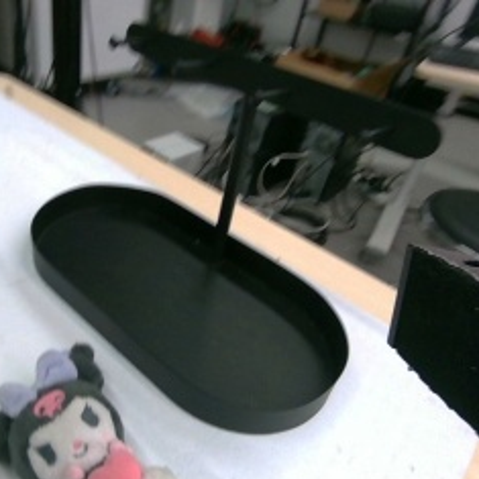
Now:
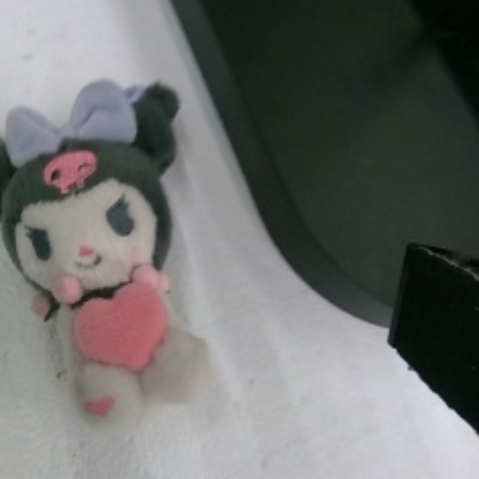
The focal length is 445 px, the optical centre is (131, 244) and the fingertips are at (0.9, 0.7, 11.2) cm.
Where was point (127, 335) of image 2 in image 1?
[122, 477]
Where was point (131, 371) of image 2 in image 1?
out of view
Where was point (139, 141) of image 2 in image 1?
[81, 376]
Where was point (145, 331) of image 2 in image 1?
[131, 472]
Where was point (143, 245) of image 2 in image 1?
[108, 429]
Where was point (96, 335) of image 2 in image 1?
out of view
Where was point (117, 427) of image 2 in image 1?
out of view
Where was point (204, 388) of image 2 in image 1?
out of view
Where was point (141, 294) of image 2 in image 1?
[120, 454]
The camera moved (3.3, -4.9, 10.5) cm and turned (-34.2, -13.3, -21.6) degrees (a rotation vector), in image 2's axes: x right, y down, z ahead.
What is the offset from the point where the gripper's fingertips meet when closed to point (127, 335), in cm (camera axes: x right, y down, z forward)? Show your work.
Same point in image 1: (122, 477)
Lens distortion: small
Without the rotation = (122, 477) rotated by (34.2, 13.3, 21.6) degrees = (193, 200)
Disparity in y = 200 - 335 = -135 px
Pixels from centre = 200 - 244 = -44 px
Depth = (focal length * move down - pixels from centre * move ahead) / disparity = (445 * (-4.9) - (-44) * 10.5) / (-135) = (-2180.5 - (-462)) / (-135) = -1718.5 / (-135) = 12.7 cm
Right of the camera = (x - centre x) * depth / focal length = (127 - 131) * 12.7 / 445 = -0.1 cm
Down from the camera = (y - centre y) * depth / focal length = (335 - 244) * 12.7 / 445 = 2.6 cm
Offset = (right, down, depth) - fingertips = (-0.1, 2.6, 12.7) - (0.9, 0.7, 11.2) = (-1.0, 1.9, 1.5) cm
Between the fingers? no
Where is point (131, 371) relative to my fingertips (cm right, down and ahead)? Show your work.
Same point in image 1: out of view, so can't triangulate
Depth by eye ≈ 13.4 cm
Right of the camera = (x - centre x) * depth / focal length = (131 - 131) * 13.4 / 445 = 0.0 cm
Down from the camera = (y - centre y) * depth / focal length = (371 - 244) * 13.4 / 445 = 3.8 cm
Offset = (right, down, depth) - fingertips = (0.0, 3.8, 13.4) - (0.9, 0.7, 11.2) = (-0.9, 3.1, 2.2) cm
Between the fingers? no
